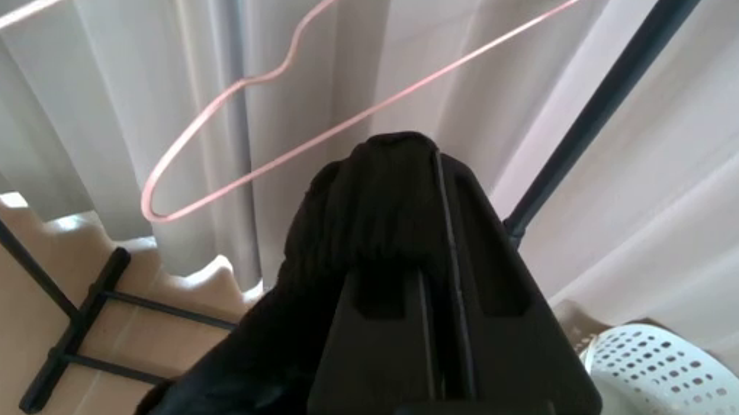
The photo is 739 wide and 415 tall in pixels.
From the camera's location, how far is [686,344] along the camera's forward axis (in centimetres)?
90.4

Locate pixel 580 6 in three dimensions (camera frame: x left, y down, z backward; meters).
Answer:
(-0.207, -0.197, -0.440)

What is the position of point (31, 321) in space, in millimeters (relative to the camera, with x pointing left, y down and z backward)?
(751, 254, -1065)

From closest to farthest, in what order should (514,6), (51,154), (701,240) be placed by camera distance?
(514,6) → (701,240) → (51,154)

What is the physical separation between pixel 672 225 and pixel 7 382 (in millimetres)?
1283

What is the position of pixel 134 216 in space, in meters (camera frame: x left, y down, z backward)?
(0.538, 0.022, -1.090)

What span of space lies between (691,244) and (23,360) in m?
1.30

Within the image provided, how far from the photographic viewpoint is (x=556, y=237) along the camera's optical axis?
2.547 feet

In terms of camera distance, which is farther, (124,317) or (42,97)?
(124,317)

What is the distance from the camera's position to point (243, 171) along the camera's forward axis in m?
0.88

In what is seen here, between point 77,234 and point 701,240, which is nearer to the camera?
point 701,240

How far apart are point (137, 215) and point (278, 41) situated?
69.2 centimetres

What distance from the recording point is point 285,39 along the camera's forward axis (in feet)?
1.94

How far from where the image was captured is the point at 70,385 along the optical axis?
1.01 meters

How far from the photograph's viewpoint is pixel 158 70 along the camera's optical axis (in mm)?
669

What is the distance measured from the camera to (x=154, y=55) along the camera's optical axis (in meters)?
0.64

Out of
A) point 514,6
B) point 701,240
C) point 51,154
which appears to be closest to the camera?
point 514,6

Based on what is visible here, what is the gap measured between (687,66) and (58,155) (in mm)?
1070

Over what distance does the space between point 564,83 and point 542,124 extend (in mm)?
70

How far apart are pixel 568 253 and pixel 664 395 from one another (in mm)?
497

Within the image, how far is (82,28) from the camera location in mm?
648

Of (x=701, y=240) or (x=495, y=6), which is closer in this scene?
(x=495, y=6)

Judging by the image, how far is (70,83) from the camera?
730 mm
